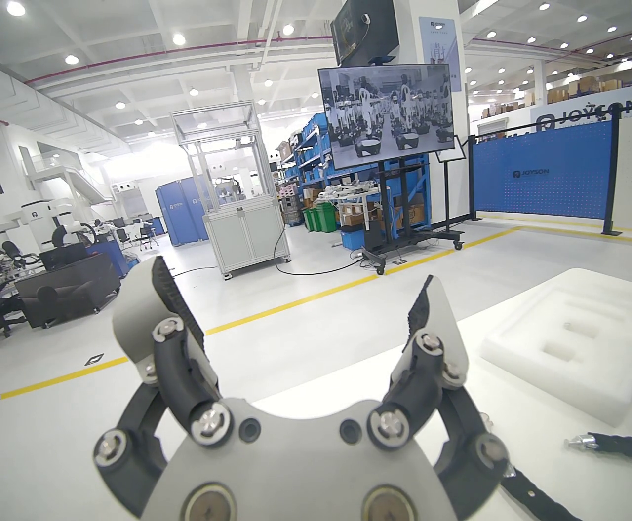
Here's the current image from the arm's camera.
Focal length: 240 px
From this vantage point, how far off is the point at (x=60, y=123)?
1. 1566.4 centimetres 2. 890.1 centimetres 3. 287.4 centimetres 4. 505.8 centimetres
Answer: 4. 505.8 centimetres
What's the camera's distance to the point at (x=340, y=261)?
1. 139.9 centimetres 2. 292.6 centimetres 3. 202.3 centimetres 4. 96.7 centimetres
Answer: 2. 292.6 centimetres
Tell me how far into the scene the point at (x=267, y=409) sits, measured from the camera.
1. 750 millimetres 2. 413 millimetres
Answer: 2. 413 millimetres
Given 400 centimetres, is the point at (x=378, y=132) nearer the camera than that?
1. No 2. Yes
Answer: 2. Yes
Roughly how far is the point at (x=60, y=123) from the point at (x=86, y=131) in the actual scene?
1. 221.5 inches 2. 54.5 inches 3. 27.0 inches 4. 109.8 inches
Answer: 3. 27.0 inches
